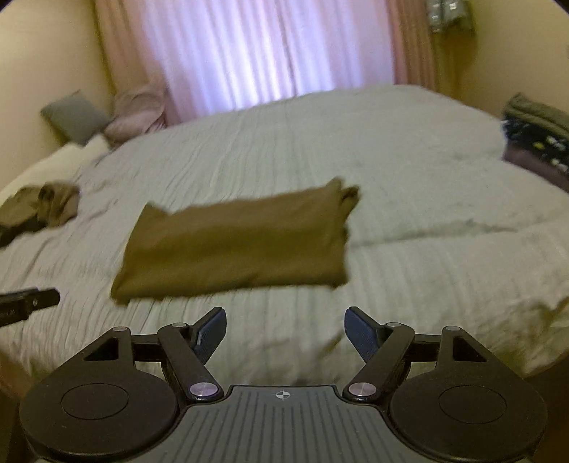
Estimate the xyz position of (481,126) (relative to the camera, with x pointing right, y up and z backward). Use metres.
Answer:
(0.746, 0.413, -0.768)

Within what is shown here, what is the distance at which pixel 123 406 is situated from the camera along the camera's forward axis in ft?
0.147

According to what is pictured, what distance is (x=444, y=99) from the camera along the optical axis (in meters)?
1.131

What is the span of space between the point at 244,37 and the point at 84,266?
191.0cm

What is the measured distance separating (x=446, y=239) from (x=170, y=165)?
2.993ft

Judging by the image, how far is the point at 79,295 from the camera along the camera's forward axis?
40.5cm

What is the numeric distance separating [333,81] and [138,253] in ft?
6.506

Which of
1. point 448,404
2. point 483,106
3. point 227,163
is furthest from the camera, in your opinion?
point 483,106

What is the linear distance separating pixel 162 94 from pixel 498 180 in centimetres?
215.2

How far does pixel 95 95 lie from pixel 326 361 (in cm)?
230.4

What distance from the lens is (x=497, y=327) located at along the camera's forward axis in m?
0.244

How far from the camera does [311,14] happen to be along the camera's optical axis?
1521 mm

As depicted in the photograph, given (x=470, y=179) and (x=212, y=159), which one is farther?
(x=212, y=159)

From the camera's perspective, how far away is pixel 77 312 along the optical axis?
37.0 cm

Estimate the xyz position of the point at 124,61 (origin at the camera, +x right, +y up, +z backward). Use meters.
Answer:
(-1.309, 1.421, -1.609)

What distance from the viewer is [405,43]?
1.575 metres

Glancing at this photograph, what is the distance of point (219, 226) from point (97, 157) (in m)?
1.470

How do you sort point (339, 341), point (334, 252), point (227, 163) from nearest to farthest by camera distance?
point (339, 341), point (334, 252), point (227, 163)

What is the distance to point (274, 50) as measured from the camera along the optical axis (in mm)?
1701

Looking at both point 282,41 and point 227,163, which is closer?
point 227,163

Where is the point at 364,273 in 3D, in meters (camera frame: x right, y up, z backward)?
(0.106, -0.054, -0.345)

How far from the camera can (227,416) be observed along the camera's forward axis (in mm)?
49

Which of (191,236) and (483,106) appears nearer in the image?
(191,236)
